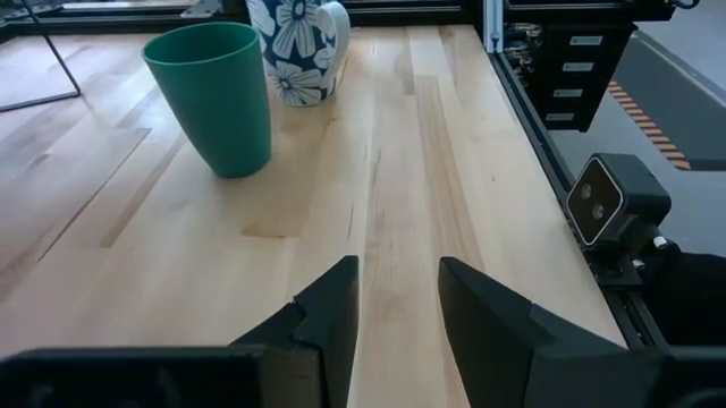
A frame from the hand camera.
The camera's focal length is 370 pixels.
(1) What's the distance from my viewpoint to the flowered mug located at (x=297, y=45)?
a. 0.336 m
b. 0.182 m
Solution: a. 0.336 m
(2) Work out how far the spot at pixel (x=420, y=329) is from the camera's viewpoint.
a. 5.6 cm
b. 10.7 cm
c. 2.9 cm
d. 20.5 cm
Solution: d. 20.5 cm
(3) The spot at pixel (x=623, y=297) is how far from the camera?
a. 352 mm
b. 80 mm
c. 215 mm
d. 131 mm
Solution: c. 215 mm
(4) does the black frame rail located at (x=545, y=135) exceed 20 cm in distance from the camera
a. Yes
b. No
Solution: a. Yes
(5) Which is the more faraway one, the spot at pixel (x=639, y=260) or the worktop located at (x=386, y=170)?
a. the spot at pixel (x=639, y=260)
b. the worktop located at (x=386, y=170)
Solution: b. the worktop located at (x=386, y=170)
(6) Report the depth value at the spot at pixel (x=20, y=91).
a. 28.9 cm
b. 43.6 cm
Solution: b. 43.6 cm
